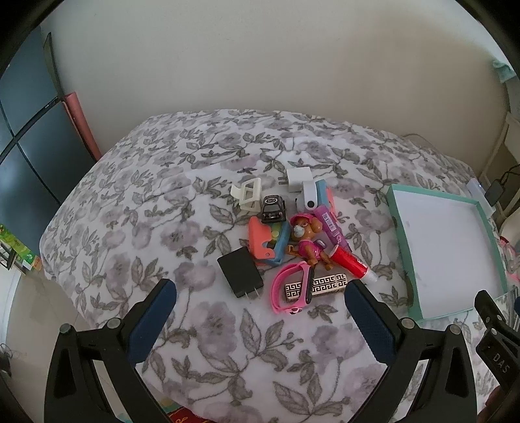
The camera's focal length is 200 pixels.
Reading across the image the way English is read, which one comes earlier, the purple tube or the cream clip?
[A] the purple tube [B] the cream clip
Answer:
B
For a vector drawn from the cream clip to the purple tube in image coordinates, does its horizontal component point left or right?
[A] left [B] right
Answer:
B
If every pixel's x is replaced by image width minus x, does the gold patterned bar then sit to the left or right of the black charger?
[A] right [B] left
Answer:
B
